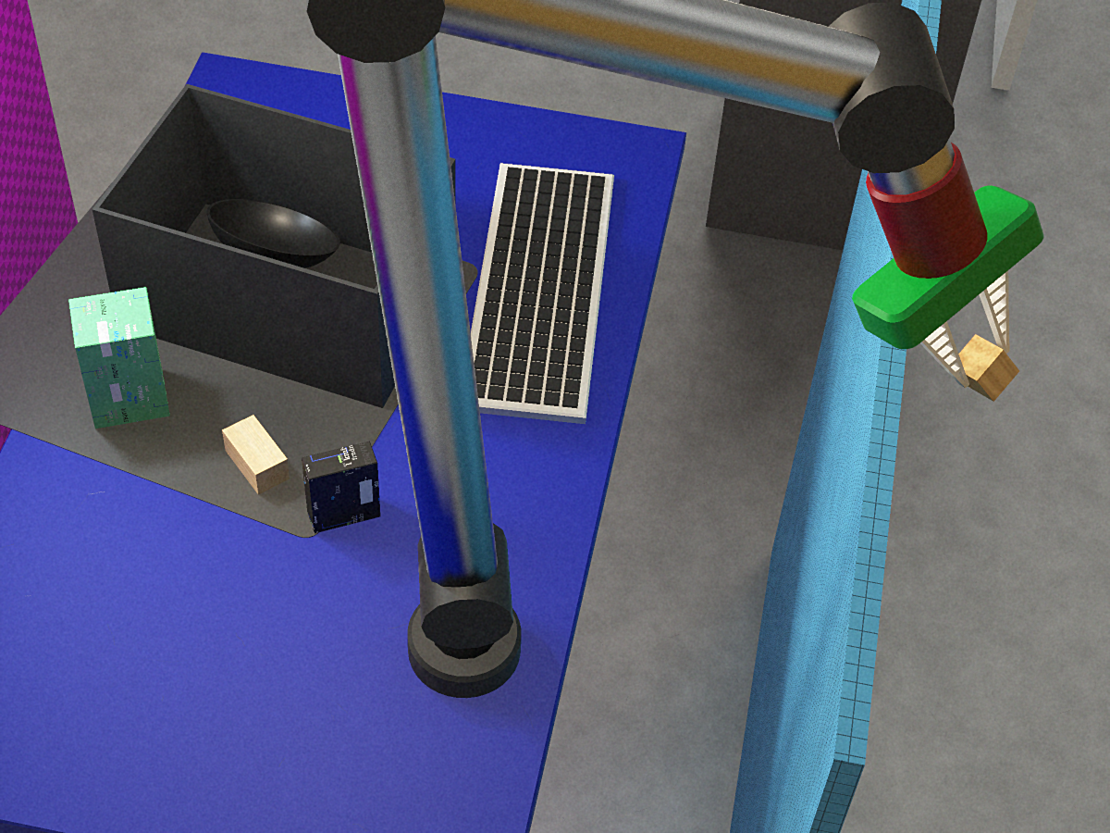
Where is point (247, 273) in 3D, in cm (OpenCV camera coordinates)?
(-29.7, -13.8, 174.1)

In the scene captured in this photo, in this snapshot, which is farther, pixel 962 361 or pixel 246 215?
pixel 246 215

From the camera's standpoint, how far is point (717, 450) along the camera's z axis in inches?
111.95

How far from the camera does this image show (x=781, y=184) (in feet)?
9.983

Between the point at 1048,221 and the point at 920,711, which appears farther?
the point at 1048,221

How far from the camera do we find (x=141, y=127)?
10.684ft

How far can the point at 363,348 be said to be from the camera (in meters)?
1.766

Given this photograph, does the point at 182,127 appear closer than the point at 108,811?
No

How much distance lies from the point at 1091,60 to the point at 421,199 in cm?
264.0

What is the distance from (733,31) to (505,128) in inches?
38.90

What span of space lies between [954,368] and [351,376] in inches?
26.22

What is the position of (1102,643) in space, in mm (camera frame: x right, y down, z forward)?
(803, 333, 2646)

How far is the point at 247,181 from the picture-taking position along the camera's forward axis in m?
1.946

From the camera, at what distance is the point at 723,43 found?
3.713 feet

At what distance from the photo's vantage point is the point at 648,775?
97.59 inches

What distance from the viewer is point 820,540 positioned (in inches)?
65.57

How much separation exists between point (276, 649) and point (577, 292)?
20.53 inches
